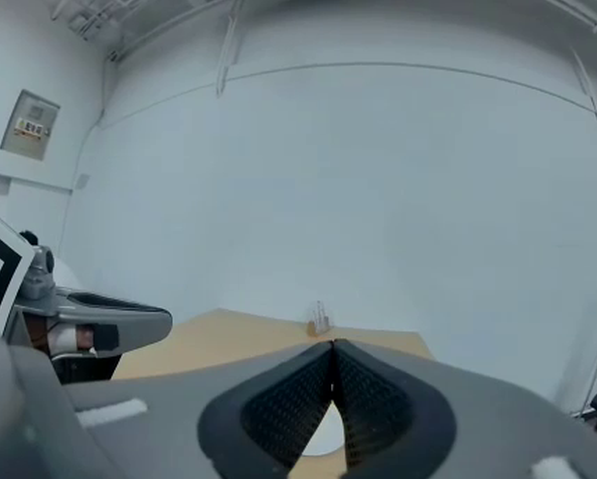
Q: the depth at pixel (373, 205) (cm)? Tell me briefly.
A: Approximately 84.0 cm.
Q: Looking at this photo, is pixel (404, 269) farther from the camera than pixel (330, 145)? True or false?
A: false
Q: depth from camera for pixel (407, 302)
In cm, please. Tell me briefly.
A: Maybe 77.1 cm.
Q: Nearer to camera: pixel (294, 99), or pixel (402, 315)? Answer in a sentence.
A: Pixel (402, 315) is nearer the lens.
